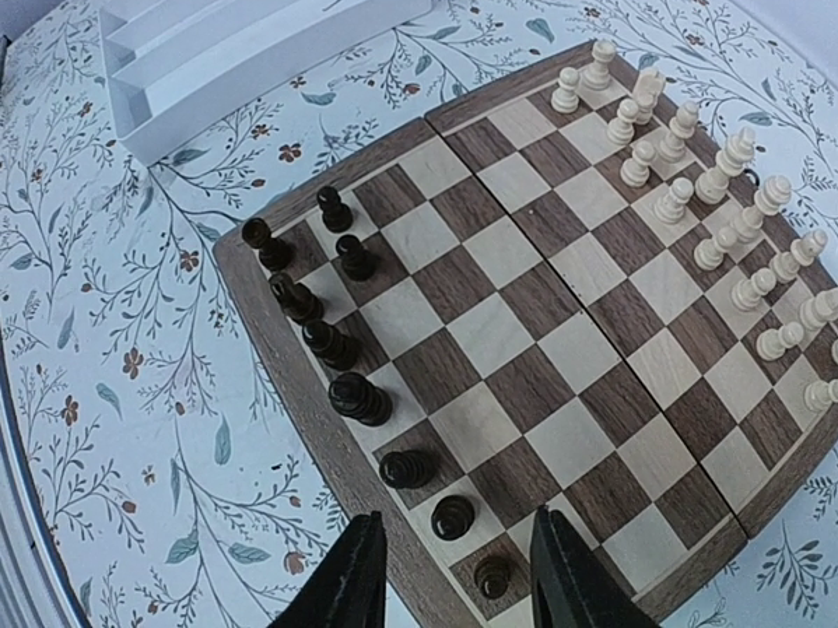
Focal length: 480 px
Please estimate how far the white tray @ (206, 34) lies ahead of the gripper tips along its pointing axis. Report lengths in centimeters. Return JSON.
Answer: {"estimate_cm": 33}
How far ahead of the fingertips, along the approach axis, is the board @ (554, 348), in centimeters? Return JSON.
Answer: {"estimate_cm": 12}
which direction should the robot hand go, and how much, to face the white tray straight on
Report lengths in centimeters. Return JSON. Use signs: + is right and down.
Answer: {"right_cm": -21, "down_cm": -14}
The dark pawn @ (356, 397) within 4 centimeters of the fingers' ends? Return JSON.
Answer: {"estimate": false}
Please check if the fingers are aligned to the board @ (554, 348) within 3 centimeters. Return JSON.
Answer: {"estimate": false}
